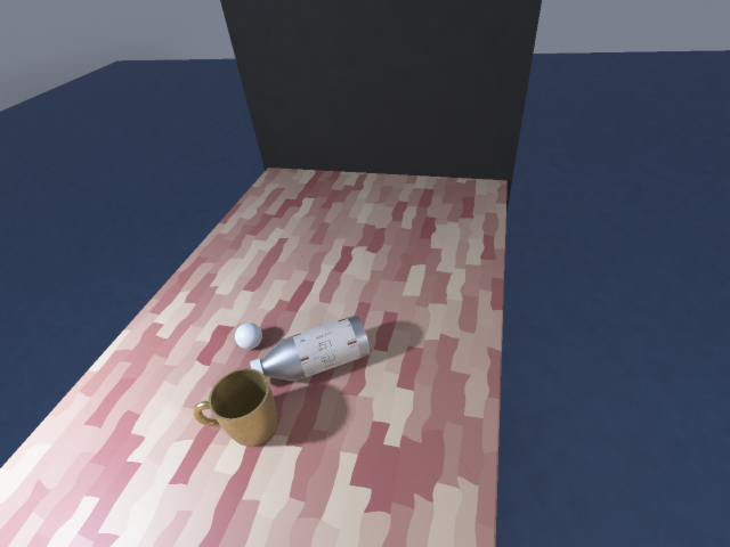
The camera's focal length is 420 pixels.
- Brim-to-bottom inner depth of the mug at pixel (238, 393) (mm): 66
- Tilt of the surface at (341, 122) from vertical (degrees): 0
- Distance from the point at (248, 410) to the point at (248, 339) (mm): 107
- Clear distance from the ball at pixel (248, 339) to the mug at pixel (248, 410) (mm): 84
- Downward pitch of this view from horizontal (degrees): 41
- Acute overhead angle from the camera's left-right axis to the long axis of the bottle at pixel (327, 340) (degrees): 21
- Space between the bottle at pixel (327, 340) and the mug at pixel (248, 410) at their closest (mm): 12
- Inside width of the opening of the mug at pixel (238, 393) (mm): 66
